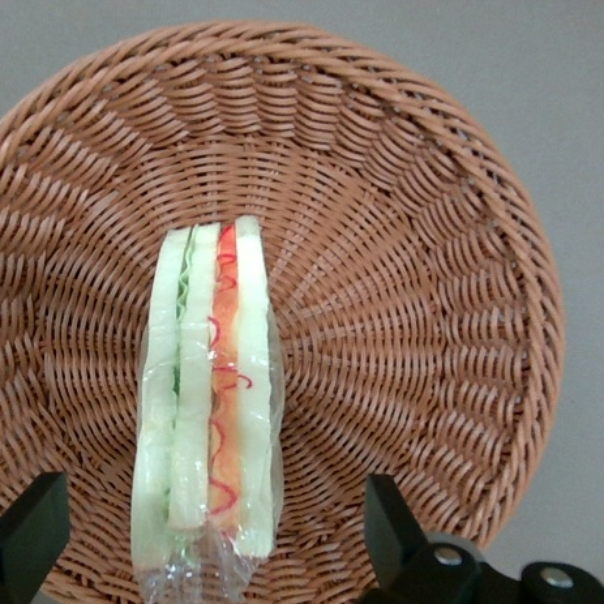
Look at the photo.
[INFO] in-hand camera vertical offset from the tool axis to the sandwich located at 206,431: Up 1.0 centimeters.
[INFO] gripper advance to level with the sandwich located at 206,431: 1.8 centimeters.
